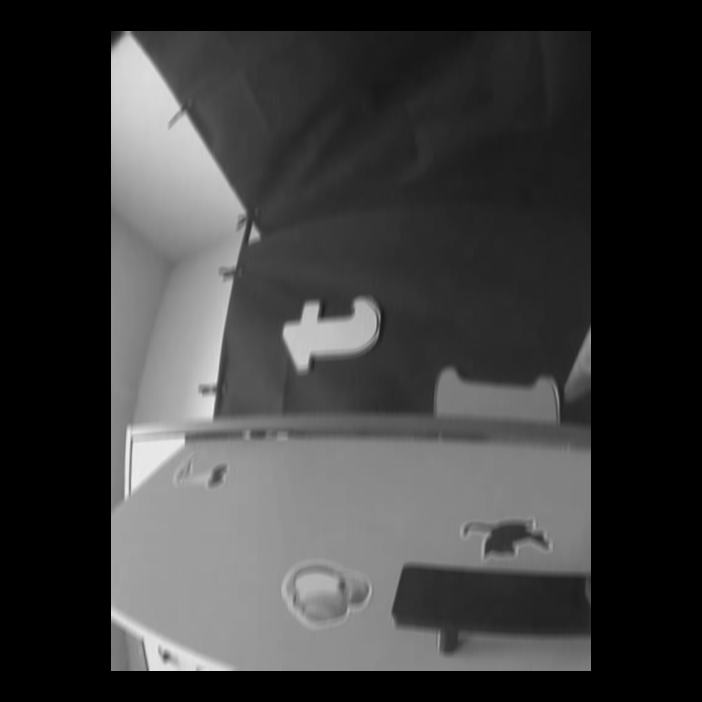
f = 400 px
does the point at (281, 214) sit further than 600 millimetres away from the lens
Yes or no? yes
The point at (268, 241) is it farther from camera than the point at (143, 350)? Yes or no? no
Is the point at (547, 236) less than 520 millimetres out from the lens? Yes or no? no
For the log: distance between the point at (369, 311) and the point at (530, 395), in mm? 411
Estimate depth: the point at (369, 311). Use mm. 853
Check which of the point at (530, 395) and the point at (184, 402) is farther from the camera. point at (184, 402)
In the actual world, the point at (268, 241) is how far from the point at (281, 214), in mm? 84
